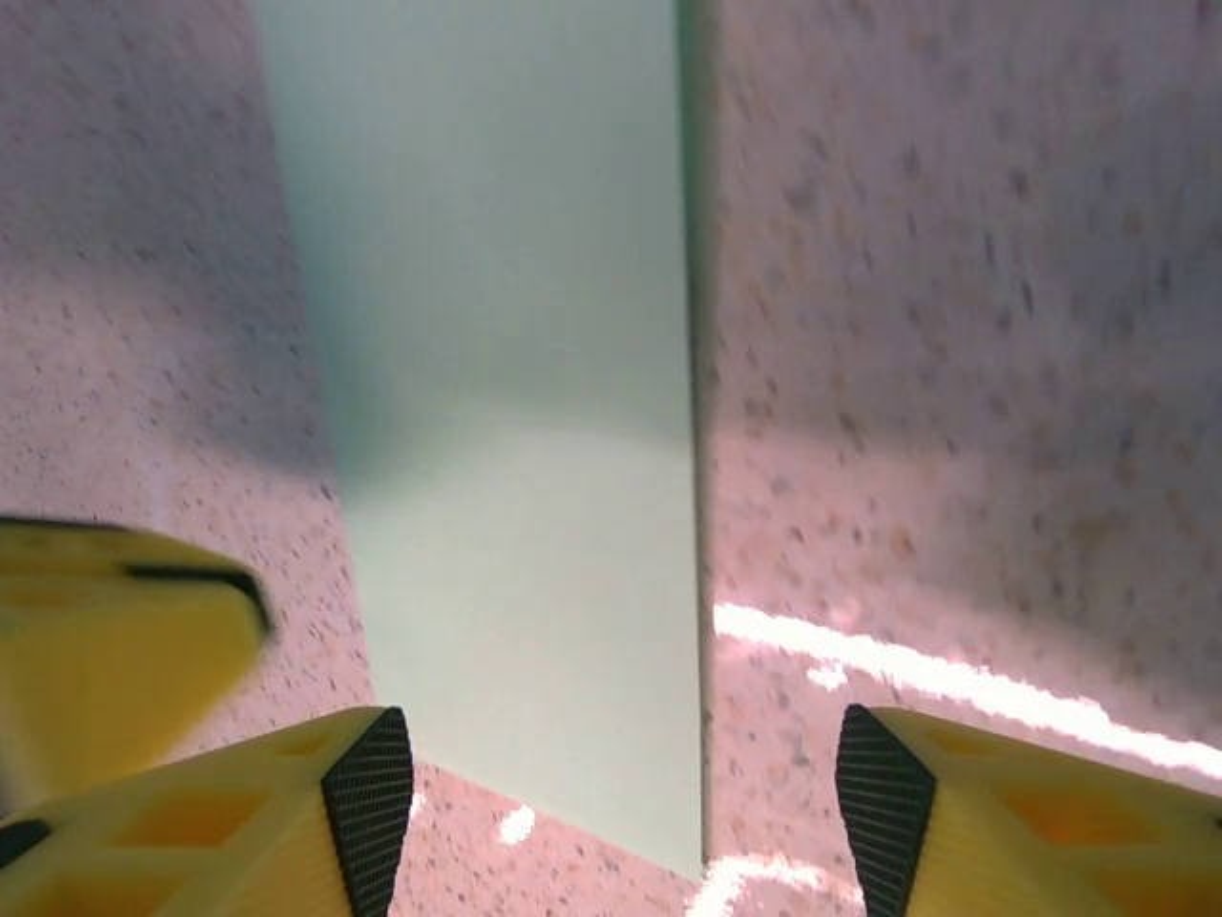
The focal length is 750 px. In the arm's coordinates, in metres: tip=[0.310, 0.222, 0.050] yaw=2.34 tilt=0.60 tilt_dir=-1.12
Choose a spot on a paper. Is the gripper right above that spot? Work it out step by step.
Paper: pixel (516, 419)
Spot straight below the gripper: (761, 610)
Offset right in the image ≈ -0.051 m
Offset up in the image ≈ 0.027 m
Image right, in the arm's axes = (cos(yaw), sin(yaw)) = (cos(2.34), sin(2.34)) = (-0.696, 0.718)
Image up, in the arm's axes = (-sin(yaw), cos(yaw)) = (-0.718, -0.696)
Move = offset right × image right + offset up × image up = -0.051 × (-0.696, 0.718) + 0.027 × (-0.718, -0.696) = (0.016, -0.055) m
New position = tip + move = (0.310, 0.222) + (0.016, -0.055) = (0.326, 0.167) m
Length of the move = √(0.016² + (-0.055)²) = 0.057 m
Lined up (within 0.02 m)? 0.057 ≥ 0.02, so no
